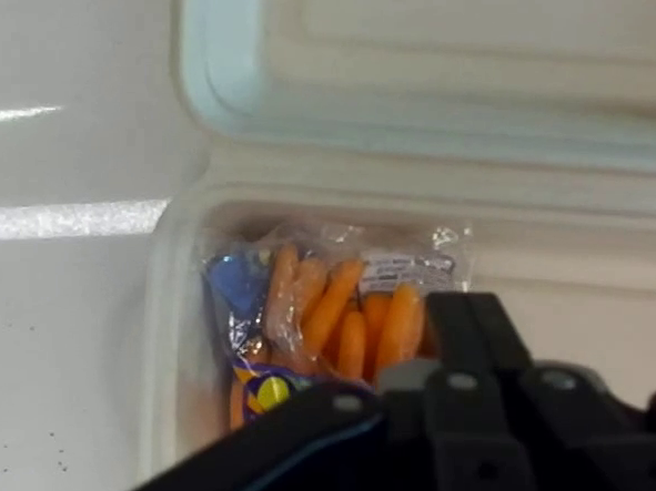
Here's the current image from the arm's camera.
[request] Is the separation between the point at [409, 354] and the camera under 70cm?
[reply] yes
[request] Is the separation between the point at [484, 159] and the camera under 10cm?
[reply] no
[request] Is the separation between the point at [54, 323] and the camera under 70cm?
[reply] yes
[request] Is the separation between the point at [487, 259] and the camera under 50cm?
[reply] yes
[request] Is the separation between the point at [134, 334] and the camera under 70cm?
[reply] yes
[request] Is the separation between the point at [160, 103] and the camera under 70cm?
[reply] yes
